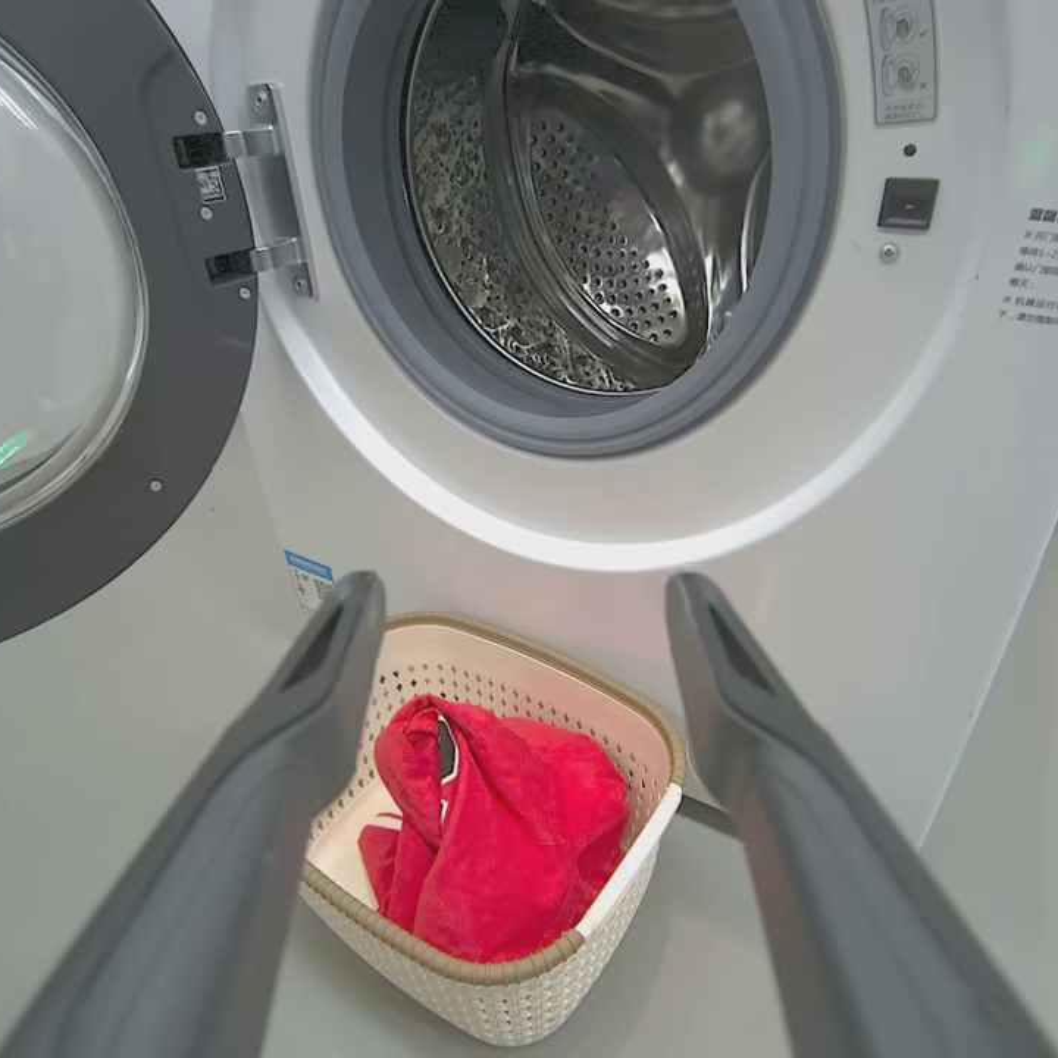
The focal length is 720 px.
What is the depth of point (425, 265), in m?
0.526
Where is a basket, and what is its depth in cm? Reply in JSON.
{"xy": [498, 1001], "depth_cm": 36.8}
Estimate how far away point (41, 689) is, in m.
0.747
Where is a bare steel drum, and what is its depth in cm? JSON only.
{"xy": [587, 191], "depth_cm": 72.6}
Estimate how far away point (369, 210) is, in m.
0.481
